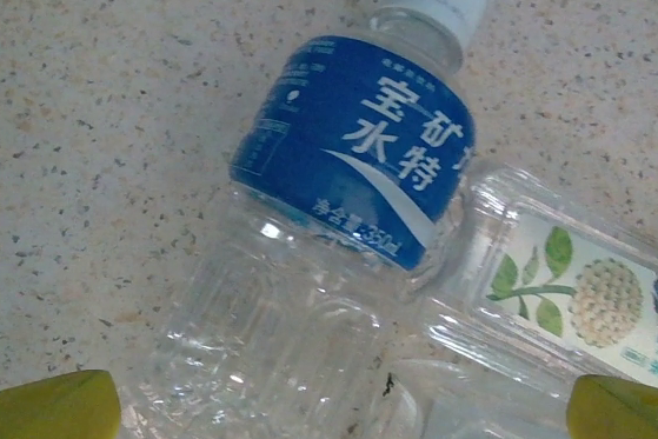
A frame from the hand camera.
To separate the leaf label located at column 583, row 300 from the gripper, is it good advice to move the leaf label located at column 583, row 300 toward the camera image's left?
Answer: No.
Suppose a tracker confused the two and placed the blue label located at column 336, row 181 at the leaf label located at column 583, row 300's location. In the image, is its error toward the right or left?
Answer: Right.
